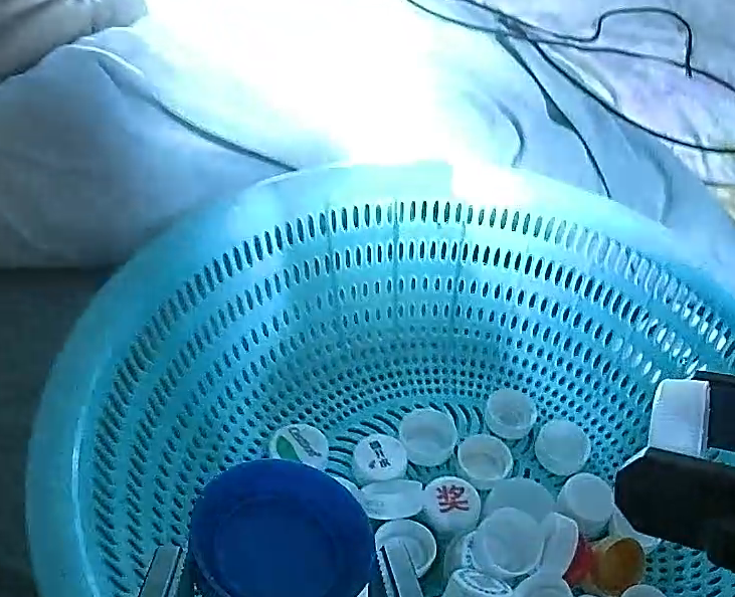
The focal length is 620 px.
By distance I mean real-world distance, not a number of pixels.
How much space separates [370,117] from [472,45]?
143 millimetres

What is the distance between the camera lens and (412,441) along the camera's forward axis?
12.80 inches

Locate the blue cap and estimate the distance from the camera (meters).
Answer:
(284,544), 0.117 meters

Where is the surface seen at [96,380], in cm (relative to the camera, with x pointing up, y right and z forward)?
(-3.0, -10.7, 22.5)

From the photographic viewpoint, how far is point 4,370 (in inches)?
13.85

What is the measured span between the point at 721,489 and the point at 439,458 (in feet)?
0.755

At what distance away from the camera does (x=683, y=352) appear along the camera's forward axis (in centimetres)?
32.1

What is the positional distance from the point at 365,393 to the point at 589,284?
0.151m

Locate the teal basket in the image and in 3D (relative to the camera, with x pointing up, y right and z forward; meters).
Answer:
(113, 373), at (-0.029, -0.104, 0.236)

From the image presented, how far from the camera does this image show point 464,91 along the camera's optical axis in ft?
1.569

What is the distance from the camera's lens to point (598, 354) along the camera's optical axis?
361mm

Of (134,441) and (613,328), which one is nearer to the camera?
(134,441)

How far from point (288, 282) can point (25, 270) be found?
24.2 cm

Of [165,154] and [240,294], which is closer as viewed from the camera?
[240,294]

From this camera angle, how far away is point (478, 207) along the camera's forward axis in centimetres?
35.8

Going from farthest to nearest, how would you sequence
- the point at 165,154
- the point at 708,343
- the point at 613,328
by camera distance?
the point at 165,154 → the point at 613,328 → the point at 708,343

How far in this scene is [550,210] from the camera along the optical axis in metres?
0.351

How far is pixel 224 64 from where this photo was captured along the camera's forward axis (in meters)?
0.513

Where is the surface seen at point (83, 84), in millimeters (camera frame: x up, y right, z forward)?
(216, -260, 525)
